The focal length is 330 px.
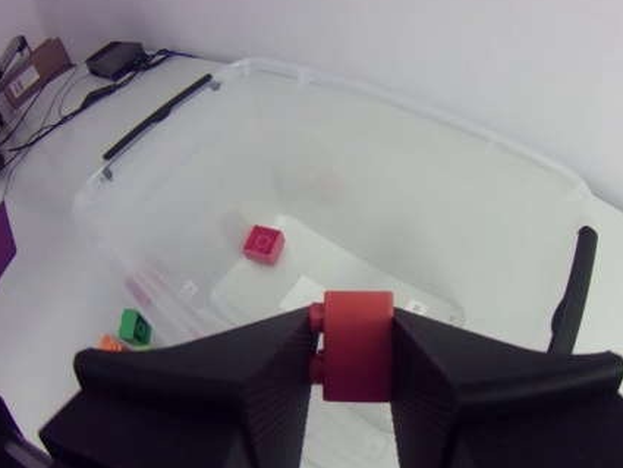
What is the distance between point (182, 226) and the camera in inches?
10.89

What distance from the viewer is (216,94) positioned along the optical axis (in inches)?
9.53

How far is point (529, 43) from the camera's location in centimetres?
27.2

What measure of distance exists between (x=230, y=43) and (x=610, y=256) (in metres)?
0.734

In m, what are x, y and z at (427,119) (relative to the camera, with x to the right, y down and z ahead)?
(0.069, -0.069, 0.184)

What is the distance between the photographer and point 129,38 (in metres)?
0.807

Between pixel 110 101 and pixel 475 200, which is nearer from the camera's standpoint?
pixel 475 200

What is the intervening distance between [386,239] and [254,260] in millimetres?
140

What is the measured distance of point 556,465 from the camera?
0.027m

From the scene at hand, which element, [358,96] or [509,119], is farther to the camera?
[509,119]

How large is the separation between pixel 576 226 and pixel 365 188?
6.39 inches

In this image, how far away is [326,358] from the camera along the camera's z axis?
8.2 centimetres

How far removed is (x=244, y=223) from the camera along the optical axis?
13.38 inches

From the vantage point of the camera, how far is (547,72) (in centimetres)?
28.3

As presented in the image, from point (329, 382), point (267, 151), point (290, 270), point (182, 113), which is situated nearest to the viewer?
point (329, 382)

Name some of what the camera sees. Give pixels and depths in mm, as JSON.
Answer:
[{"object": "red brick", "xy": [356, 344], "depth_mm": 81}]

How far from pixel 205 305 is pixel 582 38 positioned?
1.629ft

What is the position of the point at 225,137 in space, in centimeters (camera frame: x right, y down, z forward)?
(-7.5, -8.1, 27.0)
